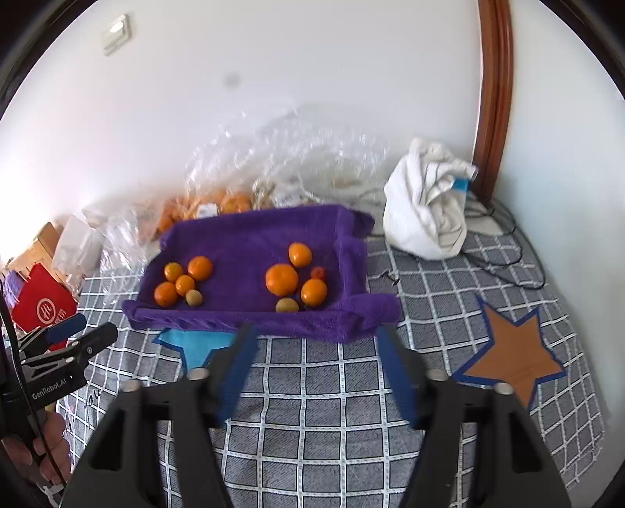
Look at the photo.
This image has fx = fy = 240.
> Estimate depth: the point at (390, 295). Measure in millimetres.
261 millimetres.
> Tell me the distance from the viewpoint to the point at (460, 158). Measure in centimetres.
47.6 centimetres.
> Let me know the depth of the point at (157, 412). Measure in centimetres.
5.9 centimetres.
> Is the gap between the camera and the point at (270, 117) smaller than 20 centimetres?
No.
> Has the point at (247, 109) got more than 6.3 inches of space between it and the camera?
Yes.
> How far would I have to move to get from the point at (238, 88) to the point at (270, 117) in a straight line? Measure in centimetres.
9.3 centimetres.
